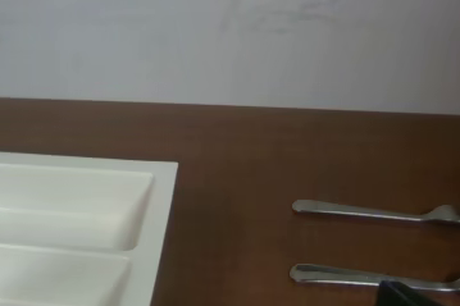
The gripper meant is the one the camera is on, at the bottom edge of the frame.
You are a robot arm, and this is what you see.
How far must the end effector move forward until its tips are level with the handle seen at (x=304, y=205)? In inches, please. About 10.7 inches.
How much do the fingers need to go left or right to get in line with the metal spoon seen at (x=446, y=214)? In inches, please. 10.1 inches right or so.
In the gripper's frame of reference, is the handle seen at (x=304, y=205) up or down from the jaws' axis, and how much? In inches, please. Move the gripper 5.8 inches down.
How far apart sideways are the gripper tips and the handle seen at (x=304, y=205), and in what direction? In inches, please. Around 5.0 inches right.
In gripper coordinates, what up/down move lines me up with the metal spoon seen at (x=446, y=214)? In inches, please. Go 5.7 inches down.
